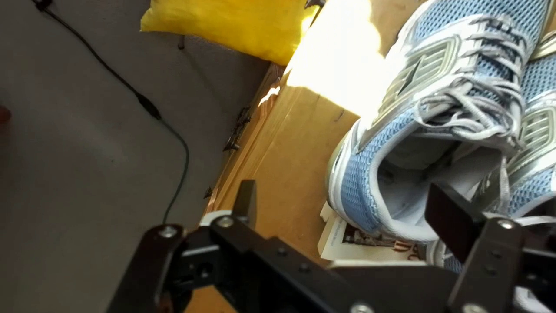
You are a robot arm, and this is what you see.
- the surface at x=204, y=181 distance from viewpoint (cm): 118.2
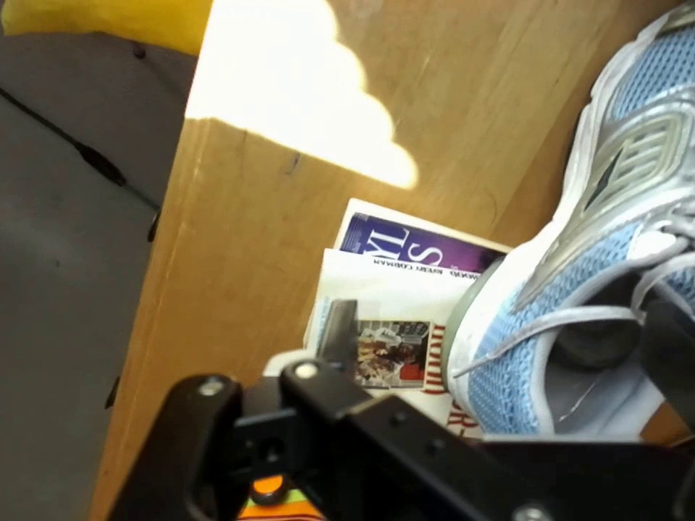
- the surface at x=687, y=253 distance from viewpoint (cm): 17.7
